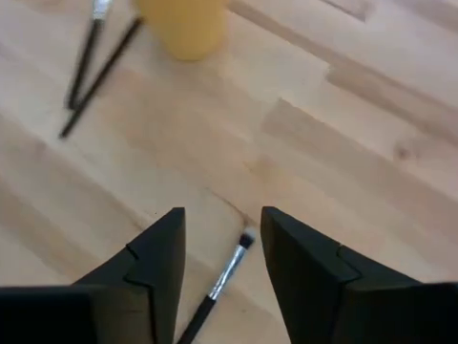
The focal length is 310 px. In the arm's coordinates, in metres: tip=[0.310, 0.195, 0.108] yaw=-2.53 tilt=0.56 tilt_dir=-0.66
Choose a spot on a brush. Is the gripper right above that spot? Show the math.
Brush: at (247, 237)
Going straight down, the gripper lands at: (245, 222)
Error right in the image: about 0.002 m
Error up in the image: about -0.010 m
Image right, in the arm's axes = (cos(yaw), sin(yaw)) = (cos(-2.53), sin(-2.53)) = (-0.819, -0.574)
Image up, in the arm's axes = (-sin(yaw), cos(yaw)) = (0.574, -0.819)
Move = error right * image right + error up * image up = 0.002 * (-0.819, -0.574) + (-0.010) * (0.574, -0.819) = (-0.007, 0.007) m
New position = tip + move = (0.310, 0.195) + (-0.007, 0.007) = (0.303, 0.202) m
Distance to move = sqrt((-0.007)^2 + 0.007^2) = 0.010 m
Lined up (within 0.02 m)? 0.010 < 0.02, so yes
